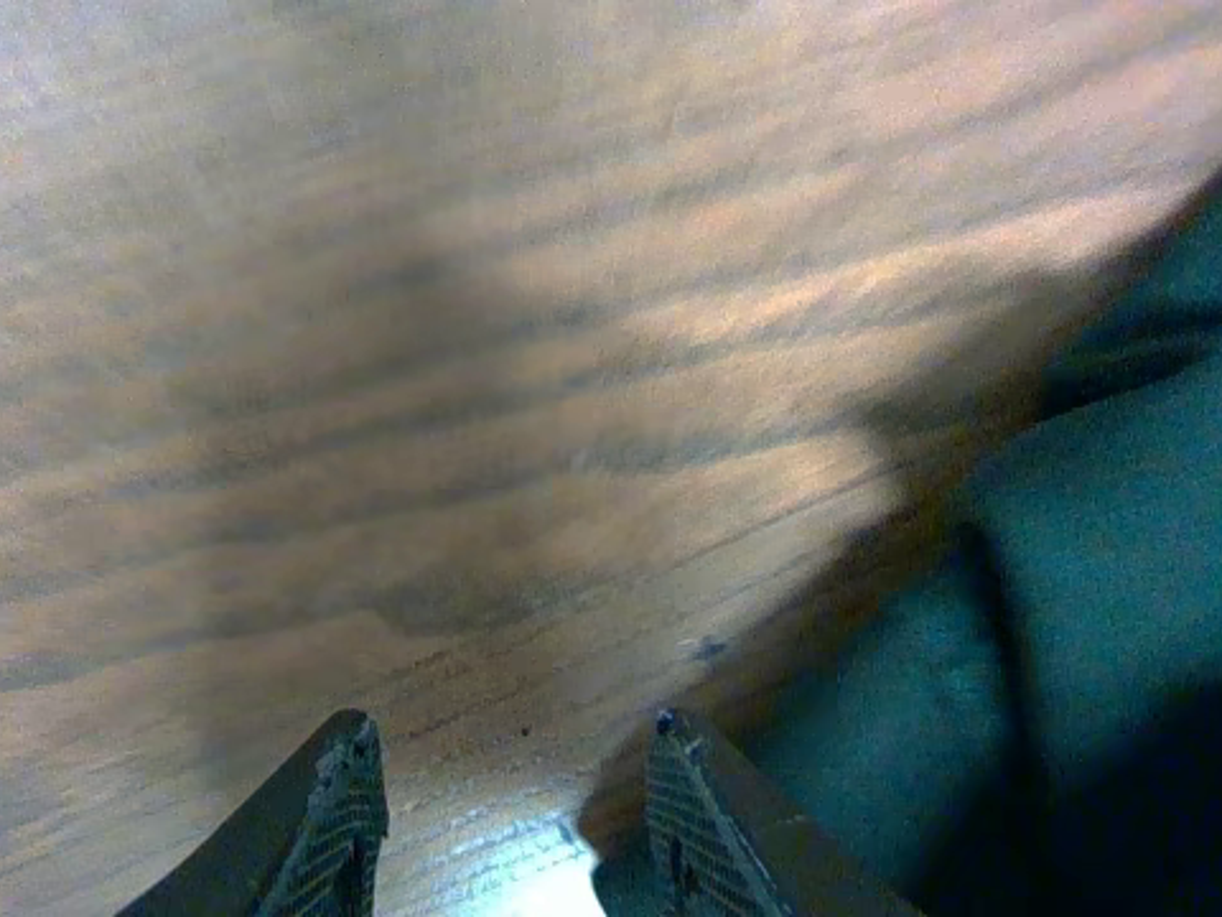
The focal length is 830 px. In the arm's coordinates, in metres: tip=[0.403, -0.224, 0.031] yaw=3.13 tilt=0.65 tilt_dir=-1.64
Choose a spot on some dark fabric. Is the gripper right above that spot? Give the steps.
Dark fabric: pixel (1052, 747)
Spot straight below the gripper: (502, 716)
Offset right in the image ≈ 0.084 m
Offset up in the image ≈ -0.004 m
Image right, in the arm's axes = (cos(yaw), sin(yaw)) = (cos(3.13), sin(3.13)) = (-1.000, 0.012)
Image up, in the arm's axes = (-sin(yaw), cos(yaw)) = (-0.012, -1.000)
Move = offset right * image right + offset up * image up = 0.084 * (-1.000, 0.012) + (-0.004) * (-0.012, -1.000) = (-0.084, 0.005) m
Target = tip + move = (0.403, -0.224) + (-0.084, 0.005) = (0.319, -0.219) m
Length of the move = sqrt((-0.084)^2 + 0.005^2) = 0.084 m
Lined up (within 0.02 m)? 0.084 >= 0.02, so no
